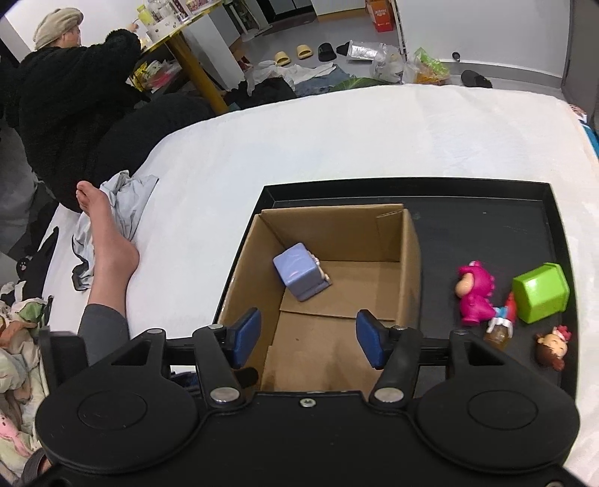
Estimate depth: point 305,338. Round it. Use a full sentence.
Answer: Relative to the camera, point 305,338 sits at a depth of 30 centimeters.
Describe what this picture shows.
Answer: A black gripper with blue-tipped jaws is held over an open cardboard box with a small purple object inside, set in a black tray with colourful toys on a white-covered surface, while a person in dark clothes and a cap sits in the background.
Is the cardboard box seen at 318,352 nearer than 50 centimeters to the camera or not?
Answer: yes
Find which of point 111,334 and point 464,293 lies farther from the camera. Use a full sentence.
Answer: Given point 111,334 and point 464,293, the farther one from the lens is point 111,334.
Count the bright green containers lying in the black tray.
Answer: One green container
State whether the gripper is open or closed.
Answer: The gripper is open.
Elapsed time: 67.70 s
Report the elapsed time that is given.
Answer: The elapsed time is 67.70 s.
